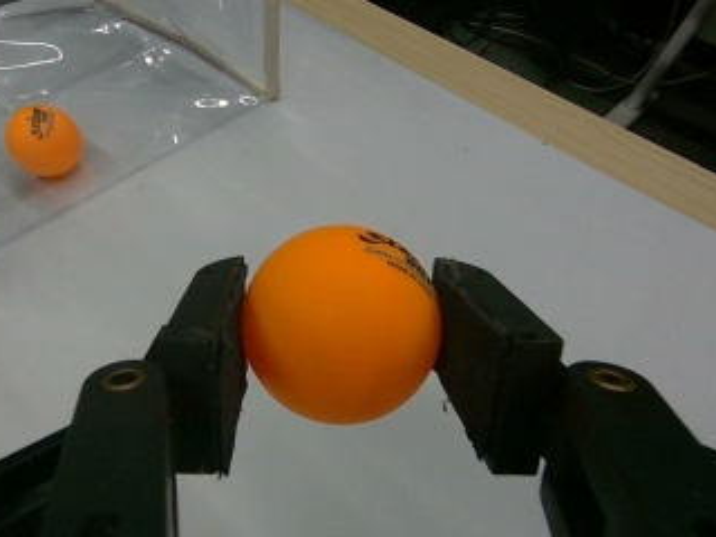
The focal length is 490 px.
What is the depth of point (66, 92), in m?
0.339
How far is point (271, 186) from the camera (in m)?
0.300
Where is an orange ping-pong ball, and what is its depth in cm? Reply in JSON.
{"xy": [341, 321], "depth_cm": 7.7}
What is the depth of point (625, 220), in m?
0.300
